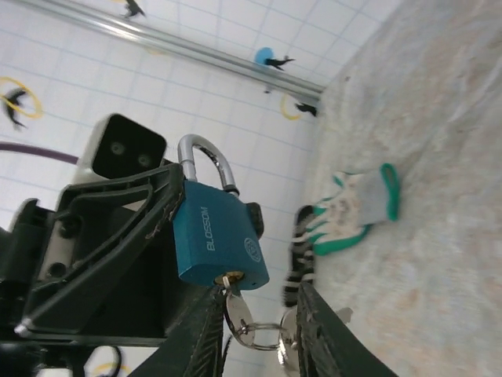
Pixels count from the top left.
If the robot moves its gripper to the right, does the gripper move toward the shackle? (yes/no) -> No.
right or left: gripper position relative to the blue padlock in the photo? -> right
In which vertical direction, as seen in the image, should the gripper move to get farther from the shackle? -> down
